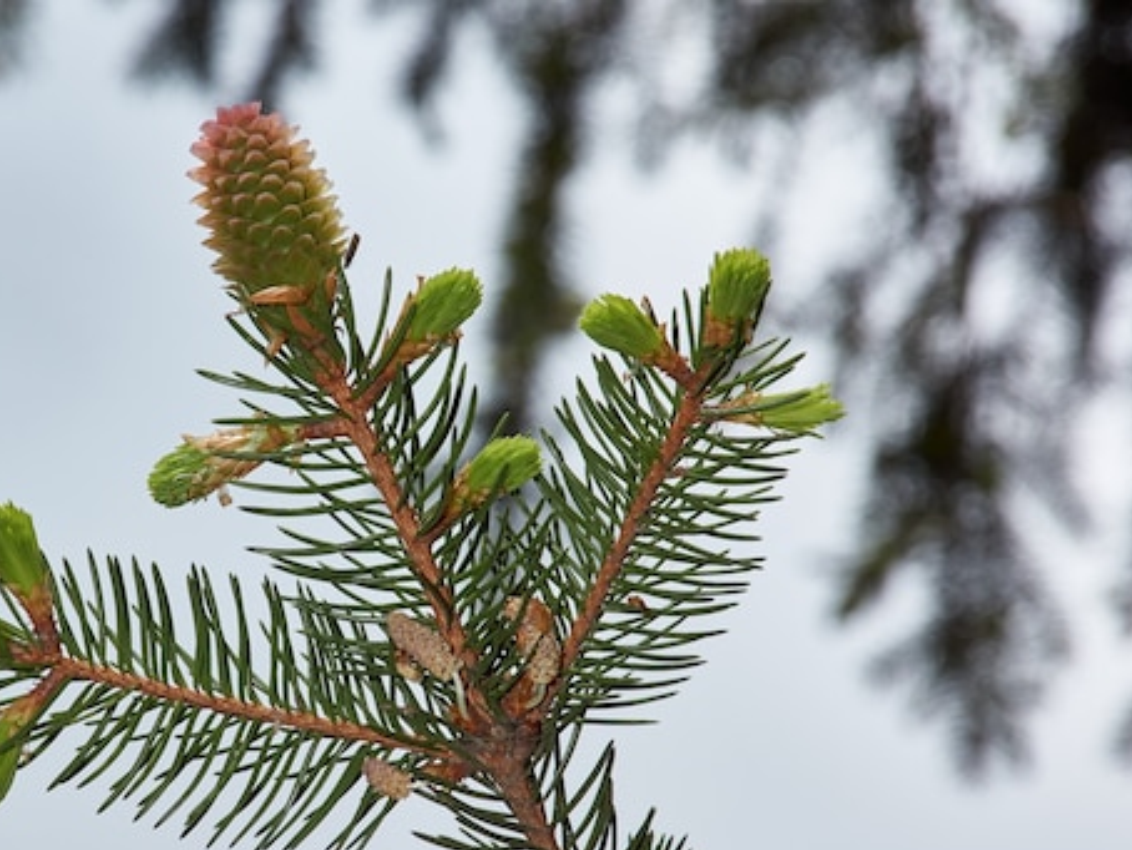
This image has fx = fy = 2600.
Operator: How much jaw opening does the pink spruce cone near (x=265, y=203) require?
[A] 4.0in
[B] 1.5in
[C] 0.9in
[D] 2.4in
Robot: C
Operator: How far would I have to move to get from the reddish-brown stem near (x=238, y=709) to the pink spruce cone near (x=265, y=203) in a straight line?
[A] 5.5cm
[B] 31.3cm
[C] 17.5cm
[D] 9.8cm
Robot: D
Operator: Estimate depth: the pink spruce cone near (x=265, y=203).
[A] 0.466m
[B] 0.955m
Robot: A
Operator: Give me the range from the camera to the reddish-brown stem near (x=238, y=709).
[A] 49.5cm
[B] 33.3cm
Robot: A
